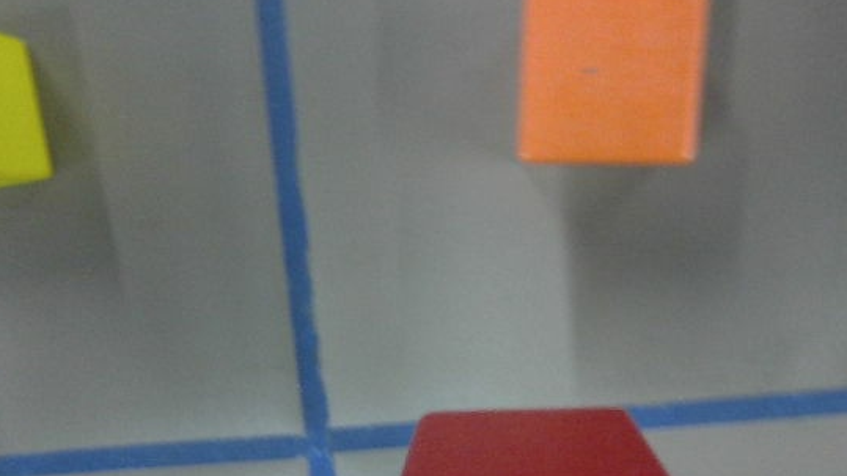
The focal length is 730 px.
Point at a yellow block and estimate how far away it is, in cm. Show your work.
Position in the image: (8, 151)
Endpoints: (10, 36), (10, 184)
Size in the image = 184 − 36 = 148 px
True size ≈ 5.1 cm
Distance = focal length × true size ÷ size in the image = 730 × 5.1 ÷ 148 = 25.2 cm
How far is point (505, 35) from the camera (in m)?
0.248
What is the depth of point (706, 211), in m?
0.254
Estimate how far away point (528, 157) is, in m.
0.208
